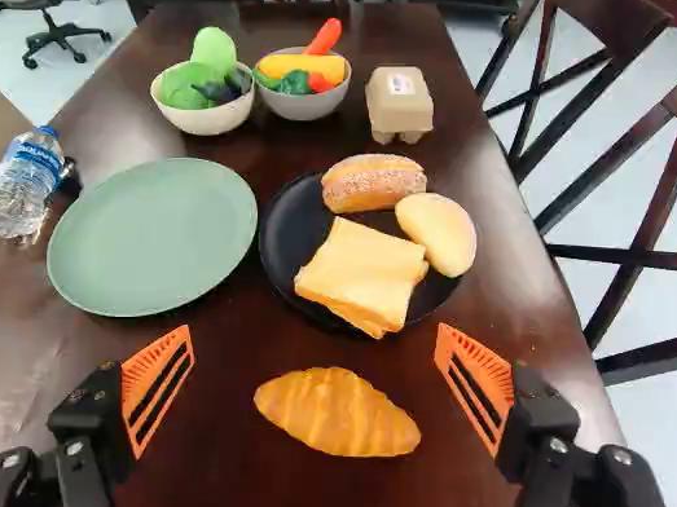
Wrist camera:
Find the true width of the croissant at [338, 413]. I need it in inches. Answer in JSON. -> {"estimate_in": 2.6}
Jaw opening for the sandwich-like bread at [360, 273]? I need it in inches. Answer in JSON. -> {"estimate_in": 4.2}
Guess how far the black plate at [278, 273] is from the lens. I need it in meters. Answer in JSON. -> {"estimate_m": 0.358}
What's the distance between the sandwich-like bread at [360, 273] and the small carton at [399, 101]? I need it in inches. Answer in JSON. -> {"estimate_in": 12.0}
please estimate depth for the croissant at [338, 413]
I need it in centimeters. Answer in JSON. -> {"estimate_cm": 24.8}
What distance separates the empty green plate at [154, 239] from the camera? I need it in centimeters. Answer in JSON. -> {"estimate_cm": 38.9}
